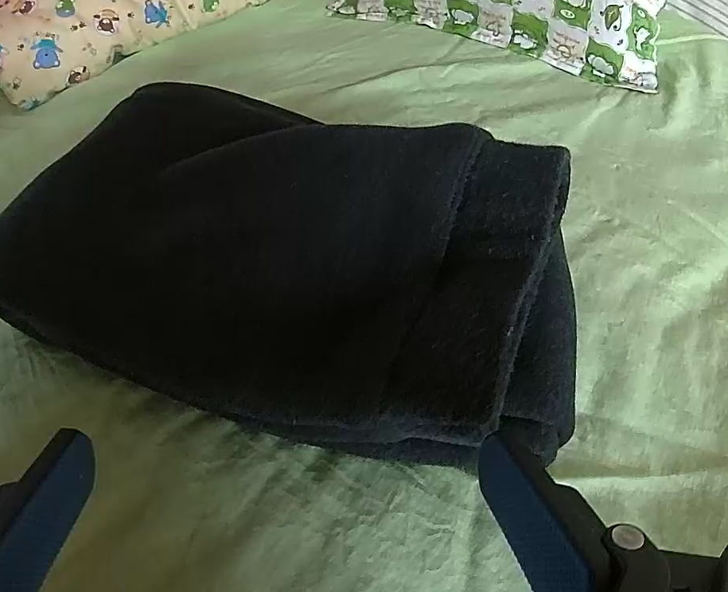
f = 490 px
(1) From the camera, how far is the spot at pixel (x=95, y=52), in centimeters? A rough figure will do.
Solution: 41
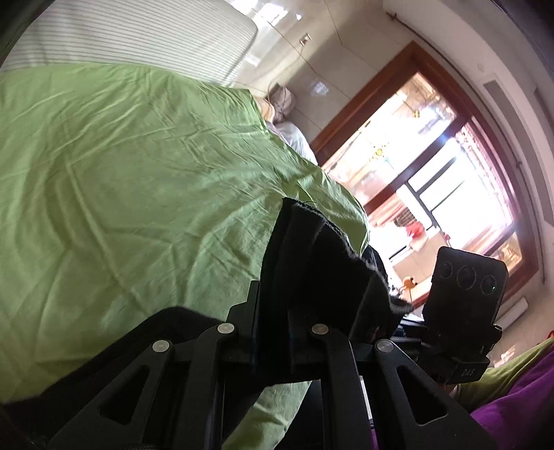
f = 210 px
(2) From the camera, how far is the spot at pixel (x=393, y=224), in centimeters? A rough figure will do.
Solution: 300
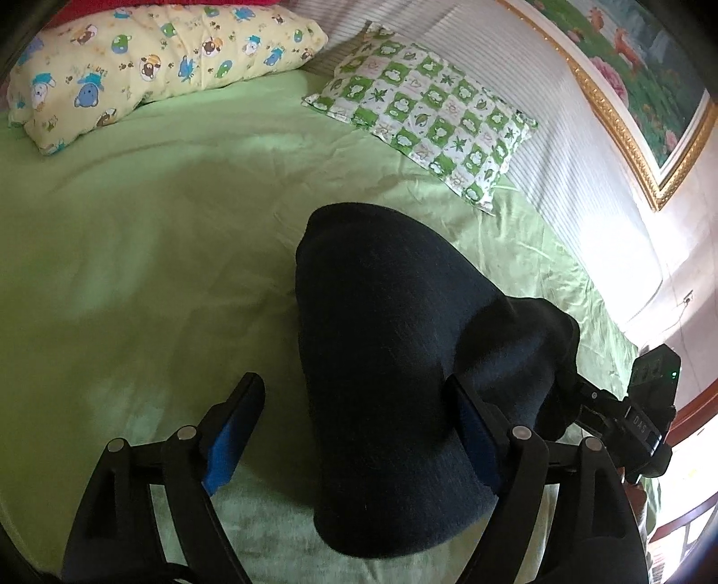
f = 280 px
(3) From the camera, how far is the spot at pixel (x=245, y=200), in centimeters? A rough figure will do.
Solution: 18
